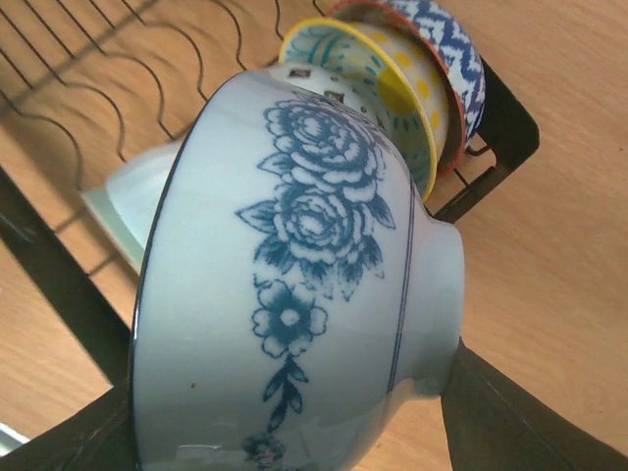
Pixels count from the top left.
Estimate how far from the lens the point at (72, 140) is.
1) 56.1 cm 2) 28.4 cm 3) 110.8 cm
2)
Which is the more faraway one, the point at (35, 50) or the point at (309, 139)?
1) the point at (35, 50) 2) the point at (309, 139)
1)
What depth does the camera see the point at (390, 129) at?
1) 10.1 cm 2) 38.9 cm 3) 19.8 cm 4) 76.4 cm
3)
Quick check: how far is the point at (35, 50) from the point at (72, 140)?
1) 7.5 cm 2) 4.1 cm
1)
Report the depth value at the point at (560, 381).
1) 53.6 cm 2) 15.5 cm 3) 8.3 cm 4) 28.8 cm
4)
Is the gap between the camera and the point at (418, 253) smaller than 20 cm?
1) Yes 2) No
1)
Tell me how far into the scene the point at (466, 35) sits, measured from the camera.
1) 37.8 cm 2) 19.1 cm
2)
